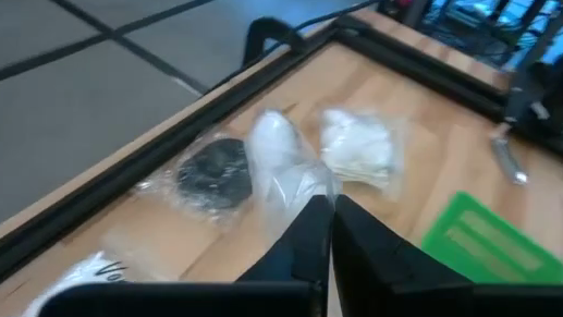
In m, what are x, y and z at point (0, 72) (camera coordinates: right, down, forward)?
(-1.264, -0.389, 1.639)

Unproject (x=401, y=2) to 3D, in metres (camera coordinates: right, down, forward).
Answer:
(0.766, -0.995, 2.176)

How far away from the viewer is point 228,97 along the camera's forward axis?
0.434 m

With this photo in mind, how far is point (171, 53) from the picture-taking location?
1964 mm

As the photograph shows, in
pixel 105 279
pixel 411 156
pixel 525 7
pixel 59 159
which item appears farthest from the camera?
pixel 525 7

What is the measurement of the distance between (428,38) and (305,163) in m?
0.668

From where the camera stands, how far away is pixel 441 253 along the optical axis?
35.0 cm

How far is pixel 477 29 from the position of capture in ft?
8.179

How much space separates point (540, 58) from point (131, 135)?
1.825 metres

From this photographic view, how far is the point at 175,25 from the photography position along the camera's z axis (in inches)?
85.59

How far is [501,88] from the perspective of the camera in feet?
1.956

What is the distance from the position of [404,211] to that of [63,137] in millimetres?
1485

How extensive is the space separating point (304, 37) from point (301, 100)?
5.27 inches

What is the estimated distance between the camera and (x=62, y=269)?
28.2 cm

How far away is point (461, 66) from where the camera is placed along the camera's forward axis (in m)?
0.628

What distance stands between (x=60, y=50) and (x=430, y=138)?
6.381ft

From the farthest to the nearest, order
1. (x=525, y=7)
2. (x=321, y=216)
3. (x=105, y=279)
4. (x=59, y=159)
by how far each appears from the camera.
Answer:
(x=525, y=7), (x=59, y=159), (x=105, y=279), (x=321, y=216)

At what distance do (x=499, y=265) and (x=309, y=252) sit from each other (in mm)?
347

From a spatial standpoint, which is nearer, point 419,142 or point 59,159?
point 419,142

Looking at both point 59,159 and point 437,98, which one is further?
point 59,159

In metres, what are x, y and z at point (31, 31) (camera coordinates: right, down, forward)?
(-1.299, -0.664, 1.875)

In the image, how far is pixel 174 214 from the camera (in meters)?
0.330

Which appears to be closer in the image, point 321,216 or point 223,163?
point 321,216
